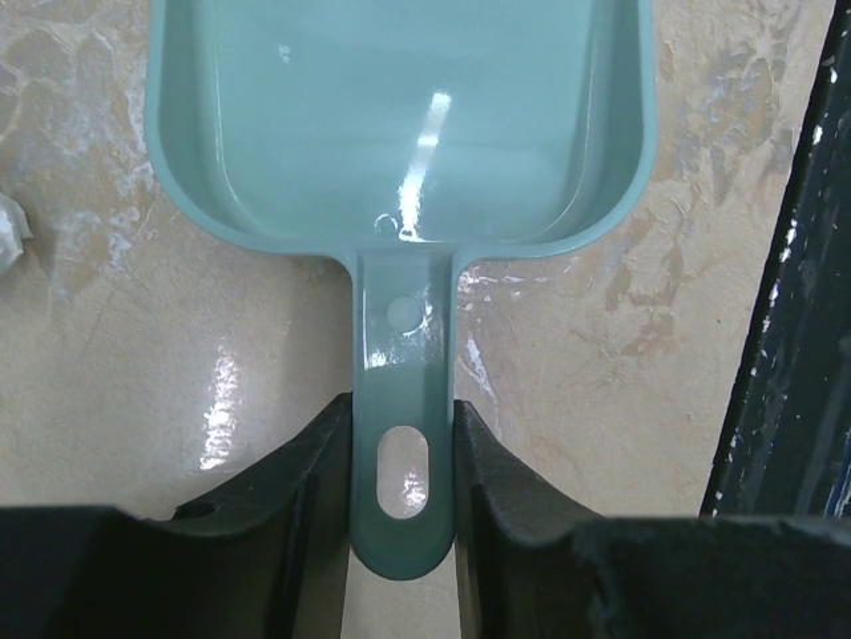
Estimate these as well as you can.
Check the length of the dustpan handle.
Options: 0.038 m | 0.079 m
0.079 m
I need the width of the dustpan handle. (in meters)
0.024 m.
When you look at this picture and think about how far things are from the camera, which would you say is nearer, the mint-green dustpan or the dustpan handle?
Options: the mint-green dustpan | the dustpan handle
the dustpan handle
